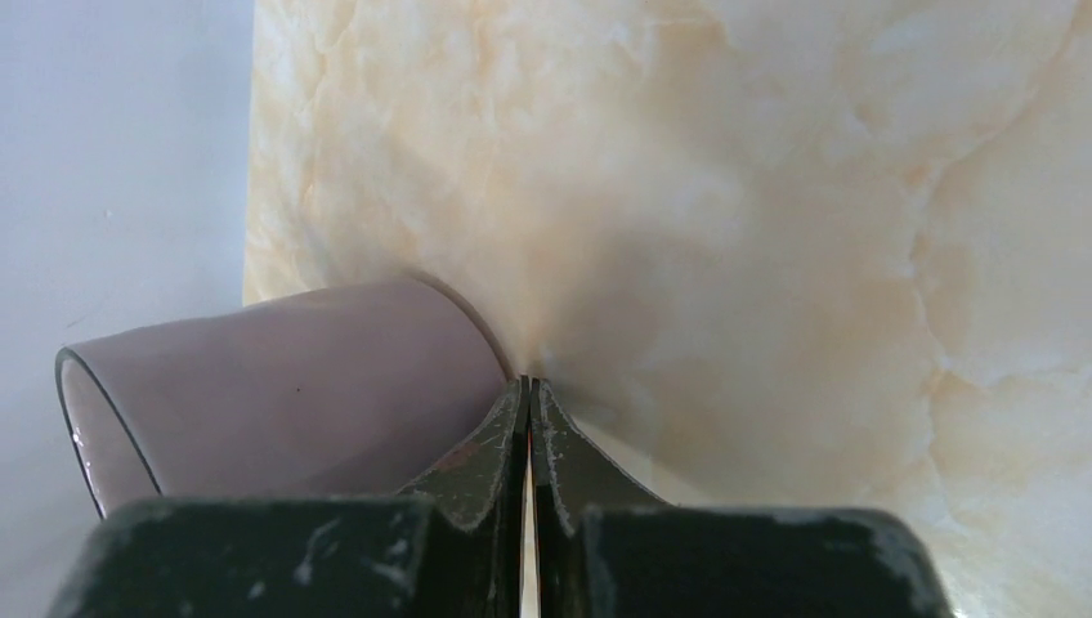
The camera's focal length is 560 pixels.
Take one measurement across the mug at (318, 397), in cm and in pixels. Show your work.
Real size ≈ 10.7 cm
Edge pixels: (76, 446), (499, 361)
Size in the image = √((499 - 76)² + (446 - 361)²) = 431 px
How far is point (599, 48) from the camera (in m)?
0.11
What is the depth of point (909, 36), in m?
0.08
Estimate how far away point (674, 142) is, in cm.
10.7
